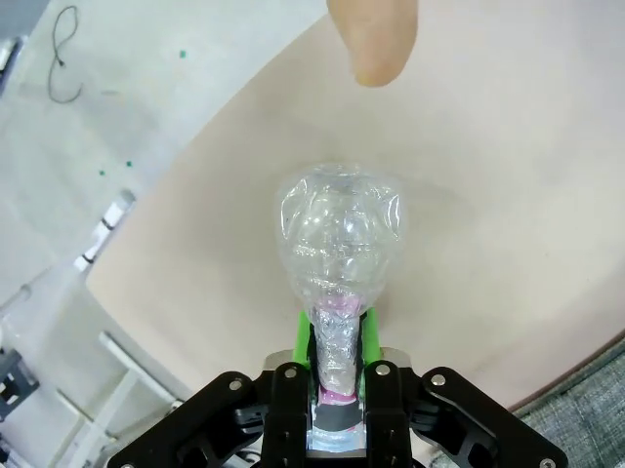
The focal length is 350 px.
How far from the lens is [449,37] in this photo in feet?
0.43

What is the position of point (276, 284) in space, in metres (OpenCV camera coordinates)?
(-0.021, 0.025, 0.190)

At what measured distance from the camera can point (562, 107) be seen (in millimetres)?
135

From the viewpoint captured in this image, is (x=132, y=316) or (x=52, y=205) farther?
(x=52, y=205)

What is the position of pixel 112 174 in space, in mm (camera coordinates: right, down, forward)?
(-716, -228, 1090)

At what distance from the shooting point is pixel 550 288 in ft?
0.57

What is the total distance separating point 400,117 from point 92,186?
1.31 metres

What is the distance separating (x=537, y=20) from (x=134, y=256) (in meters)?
0.25

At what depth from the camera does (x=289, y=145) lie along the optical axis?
0.16 metres

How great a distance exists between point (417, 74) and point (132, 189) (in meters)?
1.19

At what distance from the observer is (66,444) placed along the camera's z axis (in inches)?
75.92

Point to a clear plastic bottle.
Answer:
(339, 253)

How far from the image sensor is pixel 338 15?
0.436 ft

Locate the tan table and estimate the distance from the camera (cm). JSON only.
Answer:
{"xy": [508, 194], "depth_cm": 15.6}

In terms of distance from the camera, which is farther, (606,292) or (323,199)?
(606,292)

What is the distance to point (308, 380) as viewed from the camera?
0.10 m

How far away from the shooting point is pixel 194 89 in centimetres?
94.2

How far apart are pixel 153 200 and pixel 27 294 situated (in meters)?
1.98

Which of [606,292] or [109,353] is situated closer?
[606,292]
